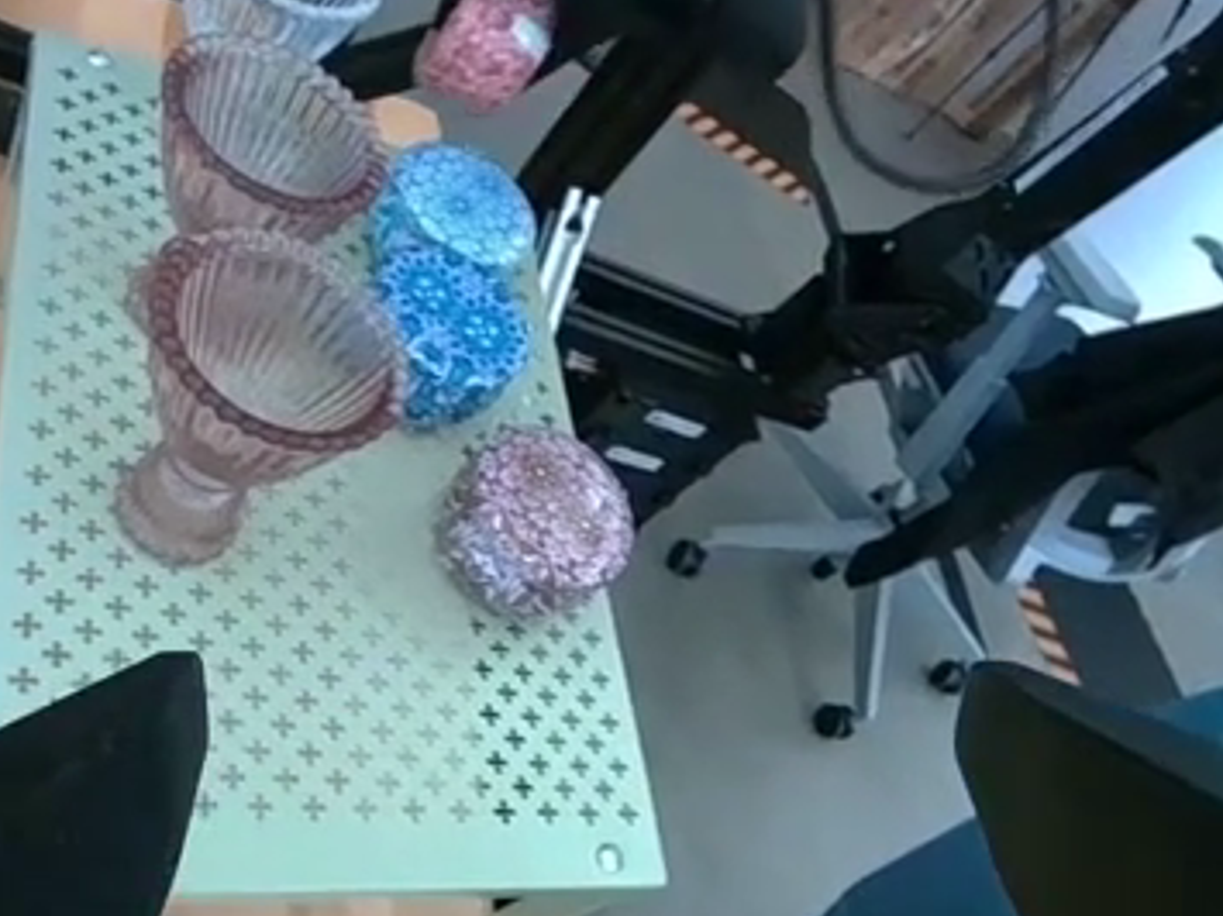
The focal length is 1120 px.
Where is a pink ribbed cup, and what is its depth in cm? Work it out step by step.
Position in the image: (277, 373)
Edge pixels: (155, 392), (398, 413)
Apparent span = sqrt((398 - 155)**2 + (413 - 392)**2) = 244 px
Physical span ~ 6.0 cm
Distance = focal length * physical span / apparent span = 1120 * 6.0 / 244 = 27.5 cm
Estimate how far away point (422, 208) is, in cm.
41.4
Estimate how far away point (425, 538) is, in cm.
38.7
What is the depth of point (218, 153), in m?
0.321
